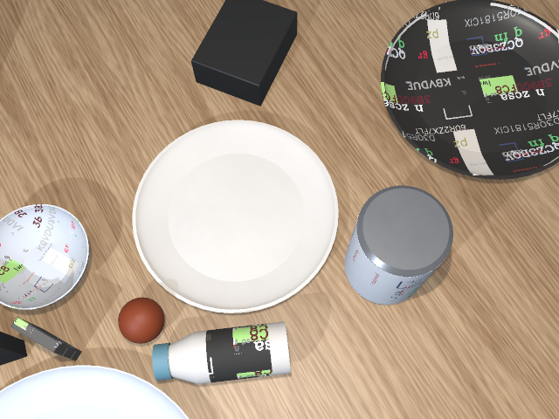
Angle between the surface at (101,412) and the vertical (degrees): 90
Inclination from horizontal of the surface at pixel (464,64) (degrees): 0
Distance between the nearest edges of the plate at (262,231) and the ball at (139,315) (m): 0.014
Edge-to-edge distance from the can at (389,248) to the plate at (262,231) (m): 0.014
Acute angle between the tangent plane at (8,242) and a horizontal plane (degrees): 46
